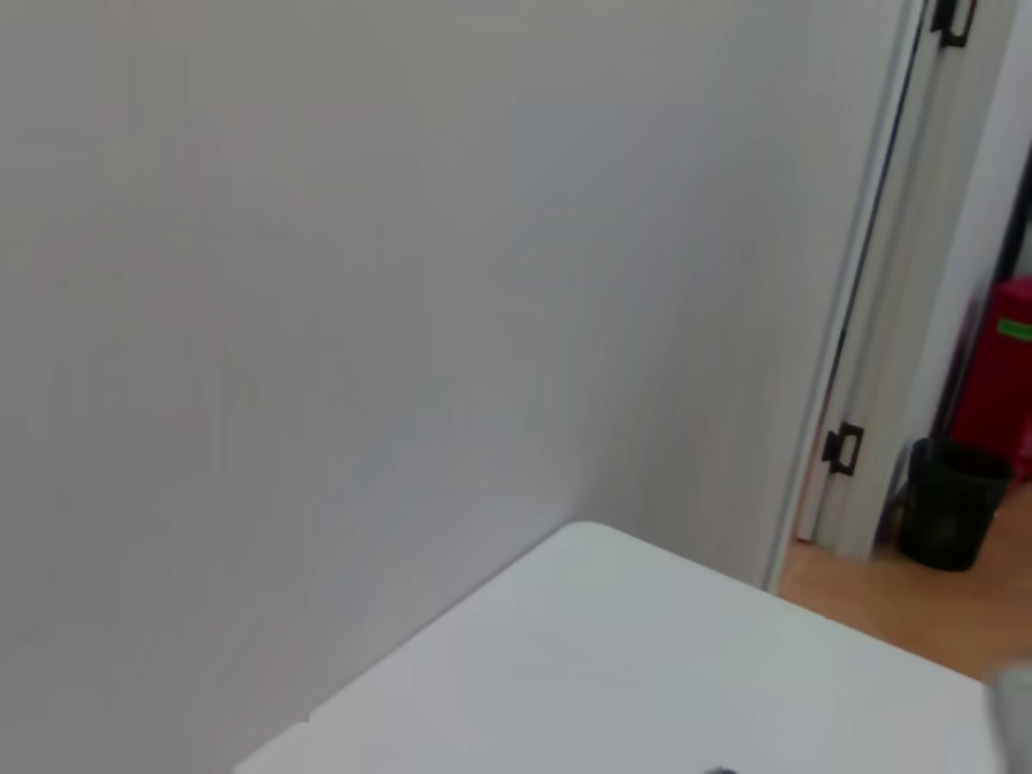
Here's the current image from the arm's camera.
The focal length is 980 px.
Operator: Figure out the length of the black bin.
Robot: 0.30 metres.
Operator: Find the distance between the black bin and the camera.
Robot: 2.20 metres.
